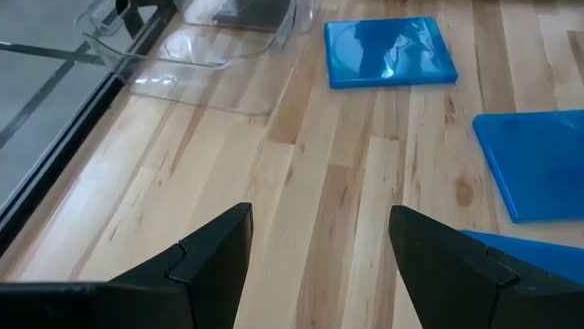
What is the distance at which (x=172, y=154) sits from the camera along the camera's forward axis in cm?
42.0

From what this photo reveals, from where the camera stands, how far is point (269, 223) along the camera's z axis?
35.9 cm

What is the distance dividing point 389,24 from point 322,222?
1.165ft

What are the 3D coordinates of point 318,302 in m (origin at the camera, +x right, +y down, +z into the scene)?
(0.026, 0.133, 0.311)

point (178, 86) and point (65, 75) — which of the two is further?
point (65, 75)

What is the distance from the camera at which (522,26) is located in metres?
0.506

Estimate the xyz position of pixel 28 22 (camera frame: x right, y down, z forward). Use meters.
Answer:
(-1.852, -0.999, 2.290)

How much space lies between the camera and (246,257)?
98 millimetres

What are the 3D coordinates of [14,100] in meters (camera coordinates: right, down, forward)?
(-1.571, -0.363, 1.844)

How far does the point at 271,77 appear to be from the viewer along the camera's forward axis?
483 millimetres

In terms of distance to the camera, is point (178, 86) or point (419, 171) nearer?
point (419, 171)

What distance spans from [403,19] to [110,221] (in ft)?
1.699

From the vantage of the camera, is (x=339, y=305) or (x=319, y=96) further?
(x=319, y=96)

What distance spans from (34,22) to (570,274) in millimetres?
3075

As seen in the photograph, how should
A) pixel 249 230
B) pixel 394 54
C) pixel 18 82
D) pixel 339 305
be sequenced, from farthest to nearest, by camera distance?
pixel 18 82 → pixel 394 54 → pixel 339 305 → pixel 249 230

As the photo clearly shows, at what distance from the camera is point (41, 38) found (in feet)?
7.118

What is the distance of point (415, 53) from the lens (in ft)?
1.559

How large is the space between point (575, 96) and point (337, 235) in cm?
37.7

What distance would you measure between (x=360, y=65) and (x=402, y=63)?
0.061 meters

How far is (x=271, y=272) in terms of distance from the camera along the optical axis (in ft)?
1.084

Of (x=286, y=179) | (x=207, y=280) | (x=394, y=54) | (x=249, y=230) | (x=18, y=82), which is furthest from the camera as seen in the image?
(x=18, y=82)

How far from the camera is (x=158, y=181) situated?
0.399 meters

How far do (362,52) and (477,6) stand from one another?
24.4 centimetres
